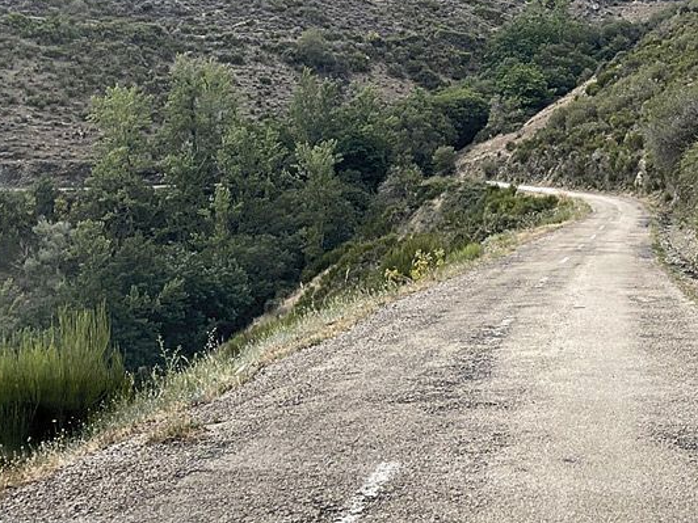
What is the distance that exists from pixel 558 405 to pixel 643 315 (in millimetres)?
4937

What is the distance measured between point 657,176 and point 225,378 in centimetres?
2999

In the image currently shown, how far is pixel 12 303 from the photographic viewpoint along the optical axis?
38.3m

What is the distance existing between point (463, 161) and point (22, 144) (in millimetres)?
27798

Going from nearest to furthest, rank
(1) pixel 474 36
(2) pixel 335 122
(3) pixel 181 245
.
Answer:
(3) pixel 181 245, (2) pixel 335 122, (1) pixel 474 36

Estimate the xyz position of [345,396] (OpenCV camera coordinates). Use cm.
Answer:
(1, 115, 731)

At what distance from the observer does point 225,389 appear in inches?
322

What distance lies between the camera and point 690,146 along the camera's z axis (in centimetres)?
2917

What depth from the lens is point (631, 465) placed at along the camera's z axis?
499cm

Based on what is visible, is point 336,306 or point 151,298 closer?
point 336,306

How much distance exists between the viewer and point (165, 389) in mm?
8507

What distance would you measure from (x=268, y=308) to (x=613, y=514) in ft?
123

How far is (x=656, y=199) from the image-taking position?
1306 inches

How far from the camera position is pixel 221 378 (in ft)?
28.4

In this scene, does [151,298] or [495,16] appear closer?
[151,298]

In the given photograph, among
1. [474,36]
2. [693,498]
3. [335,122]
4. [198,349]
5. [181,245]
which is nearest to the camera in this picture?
[693,498]

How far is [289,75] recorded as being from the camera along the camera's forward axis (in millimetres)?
63354

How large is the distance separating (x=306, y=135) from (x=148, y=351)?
20.8 m

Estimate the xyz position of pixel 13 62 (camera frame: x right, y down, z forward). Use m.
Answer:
(-19.96, -12.31, 53.61)

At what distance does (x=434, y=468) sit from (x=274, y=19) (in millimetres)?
66138

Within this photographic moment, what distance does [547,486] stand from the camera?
474 cm

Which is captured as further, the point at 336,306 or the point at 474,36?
the point at 474,36

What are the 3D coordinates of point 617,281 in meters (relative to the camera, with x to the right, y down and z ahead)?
(4.85, 0.38, 14.32)
